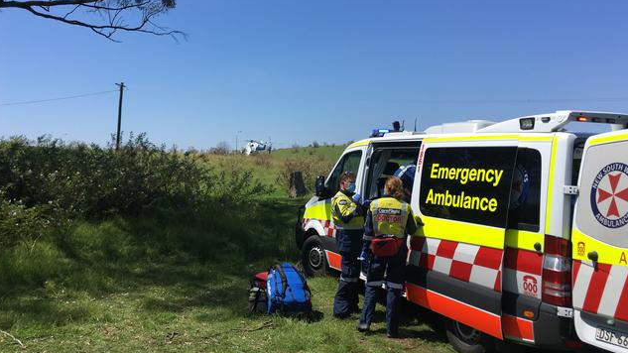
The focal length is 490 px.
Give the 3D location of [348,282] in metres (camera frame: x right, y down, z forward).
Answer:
(0.43, 1.31, 6.02)

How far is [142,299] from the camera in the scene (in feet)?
21.8

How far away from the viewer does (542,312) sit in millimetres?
3790

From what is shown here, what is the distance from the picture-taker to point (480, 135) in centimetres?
460

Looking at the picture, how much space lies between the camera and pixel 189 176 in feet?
37.9

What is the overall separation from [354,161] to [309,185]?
13181 mm

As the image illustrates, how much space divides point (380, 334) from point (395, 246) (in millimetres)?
1096

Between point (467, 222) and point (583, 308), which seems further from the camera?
point (467, 222)

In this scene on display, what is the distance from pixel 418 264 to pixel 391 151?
2.00 metres

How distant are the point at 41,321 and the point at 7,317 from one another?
1.20 ft

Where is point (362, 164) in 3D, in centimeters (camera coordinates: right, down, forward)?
(67, -17, 668)

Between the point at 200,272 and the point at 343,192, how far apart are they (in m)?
3.42

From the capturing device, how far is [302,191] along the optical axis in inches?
733

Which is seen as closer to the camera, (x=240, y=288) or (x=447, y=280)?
(x=447, y=280)

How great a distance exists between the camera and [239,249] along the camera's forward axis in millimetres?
10052

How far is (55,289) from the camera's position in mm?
6789

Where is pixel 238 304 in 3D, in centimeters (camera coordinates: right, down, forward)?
(-102, 173, 658)

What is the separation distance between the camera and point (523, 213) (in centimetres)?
408

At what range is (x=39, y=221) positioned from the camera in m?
8.38

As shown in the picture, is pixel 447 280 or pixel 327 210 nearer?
pixel 447 280

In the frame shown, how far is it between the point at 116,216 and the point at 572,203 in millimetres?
8739

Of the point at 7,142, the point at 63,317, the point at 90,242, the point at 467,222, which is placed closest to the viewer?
the point at 467,222

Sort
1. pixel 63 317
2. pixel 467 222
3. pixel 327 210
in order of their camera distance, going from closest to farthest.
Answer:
pixel 467 222 → pixel 63 317 → pixel 327 210
